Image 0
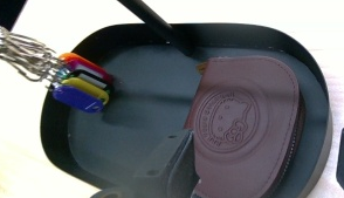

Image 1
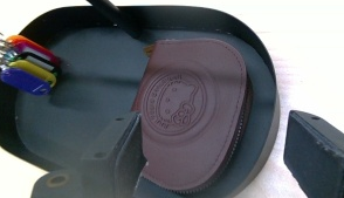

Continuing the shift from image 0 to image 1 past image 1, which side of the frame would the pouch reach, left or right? left
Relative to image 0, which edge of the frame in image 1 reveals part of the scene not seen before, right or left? right
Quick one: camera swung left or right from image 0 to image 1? right
